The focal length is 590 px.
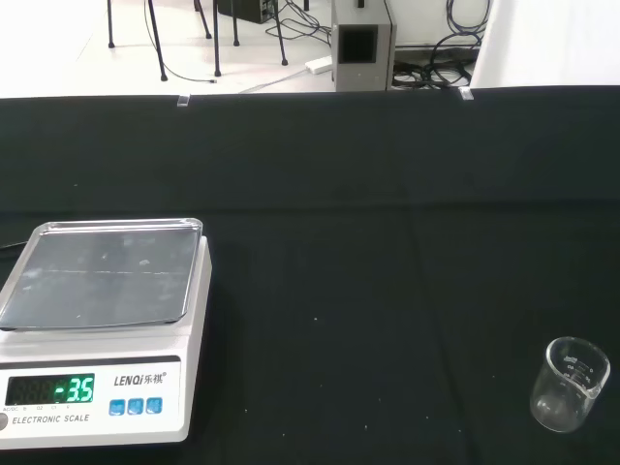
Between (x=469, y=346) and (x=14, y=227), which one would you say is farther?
(x=14, y=227)

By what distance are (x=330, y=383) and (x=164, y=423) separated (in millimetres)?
164

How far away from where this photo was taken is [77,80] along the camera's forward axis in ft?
7.77

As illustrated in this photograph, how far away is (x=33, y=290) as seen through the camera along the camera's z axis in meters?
0.58

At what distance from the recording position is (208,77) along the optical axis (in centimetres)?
239.1

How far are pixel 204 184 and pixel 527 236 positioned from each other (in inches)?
17.44

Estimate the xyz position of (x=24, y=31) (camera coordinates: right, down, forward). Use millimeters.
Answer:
(-1315, -925, 2727)

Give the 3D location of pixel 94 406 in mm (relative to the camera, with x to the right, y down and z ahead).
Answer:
(-191, 152, 522)

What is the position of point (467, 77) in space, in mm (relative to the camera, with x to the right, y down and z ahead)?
(604, -613, 2328)

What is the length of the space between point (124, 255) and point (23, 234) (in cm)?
21.7

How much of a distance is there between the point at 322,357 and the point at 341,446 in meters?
0.10

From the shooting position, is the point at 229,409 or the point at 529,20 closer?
the point at 229,409

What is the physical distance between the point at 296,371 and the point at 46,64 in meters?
2.32

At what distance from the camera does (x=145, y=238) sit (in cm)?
64.4

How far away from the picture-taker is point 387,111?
1012 millimetres

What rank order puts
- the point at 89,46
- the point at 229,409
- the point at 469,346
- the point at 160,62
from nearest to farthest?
the point at 229,409
the point at 469,346
the point at 160,62
the point at 89,46

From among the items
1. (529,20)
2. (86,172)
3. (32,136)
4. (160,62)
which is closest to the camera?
(86,172)

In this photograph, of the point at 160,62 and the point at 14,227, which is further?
the point at 160,62

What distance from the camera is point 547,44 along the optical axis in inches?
60.34

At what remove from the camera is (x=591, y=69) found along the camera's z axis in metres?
1.36

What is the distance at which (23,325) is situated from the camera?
0.55 m

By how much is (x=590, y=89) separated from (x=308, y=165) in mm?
563

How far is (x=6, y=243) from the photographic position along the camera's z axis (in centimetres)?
74.4
